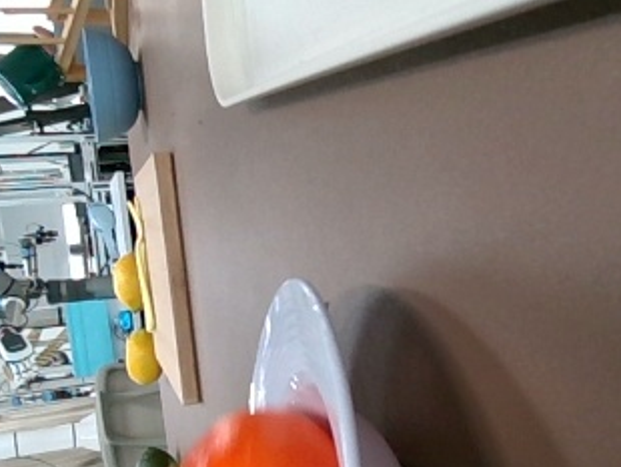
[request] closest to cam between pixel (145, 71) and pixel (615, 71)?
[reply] pixel (615, 71)
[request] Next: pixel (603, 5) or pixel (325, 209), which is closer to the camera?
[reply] pixel (603, 5)
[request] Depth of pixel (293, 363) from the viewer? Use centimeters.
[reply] 26.1
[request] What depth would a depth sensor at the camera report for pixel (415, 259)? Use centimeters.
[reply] 21.1
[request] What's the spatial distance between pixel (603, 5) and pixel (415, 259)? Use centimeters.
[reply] 9.8
